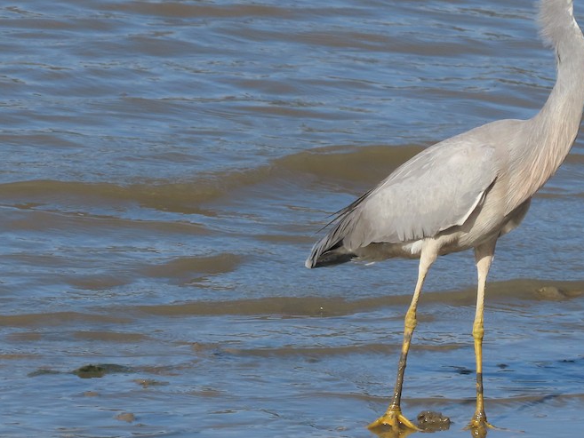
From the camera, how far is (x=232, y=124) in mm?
24141

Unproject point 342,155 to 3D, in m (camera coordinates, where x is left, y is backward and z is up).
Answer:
(-0.38, -23.11, 0.49)

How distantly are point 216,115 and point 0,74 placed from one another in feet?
6.22

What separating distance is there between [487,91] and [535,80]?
1117 mm

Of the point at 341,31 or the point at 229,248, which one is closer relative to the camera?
the point at 229,248

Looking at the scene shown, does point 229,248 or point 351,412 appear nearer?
point 351,412

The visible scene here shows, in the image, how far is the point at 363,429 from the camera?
515 inches

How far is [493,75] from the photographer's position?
27.6 m

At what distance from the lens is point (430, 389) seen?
48.0ft

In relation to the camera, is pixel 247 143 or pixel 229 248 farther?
pixel 247 143

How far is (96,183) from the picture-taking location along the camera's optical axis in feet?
68.9

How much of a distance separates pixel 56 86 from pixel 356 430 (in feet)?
39.8

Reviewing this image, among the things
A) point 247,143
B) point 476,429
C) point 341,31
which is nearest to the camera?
point 476,429

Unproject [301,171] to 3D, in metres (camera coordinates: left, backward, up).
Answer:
(-0.07, -22.63, 0.36)

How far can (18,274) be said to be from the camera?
698 inches

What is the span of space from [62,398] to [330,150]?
9888 mm

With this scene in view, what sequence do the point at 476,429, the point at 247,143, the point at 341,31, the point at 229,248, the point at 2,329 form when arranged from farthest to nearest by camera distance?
the point at 341,31, the point at 247,143, the point at 229,248, the point at 2,329, the point at 476,429

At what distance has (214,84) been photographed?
25723 mm

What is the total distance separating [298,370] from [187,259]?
388 centimetres

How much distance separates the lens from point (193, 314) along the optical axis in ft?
55.4

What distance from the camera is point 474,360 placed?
15726mm

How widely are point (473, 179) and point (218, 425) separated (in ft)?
6.16

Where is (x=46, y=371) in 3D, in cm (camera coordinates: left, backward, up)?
(116, -1438, -72)
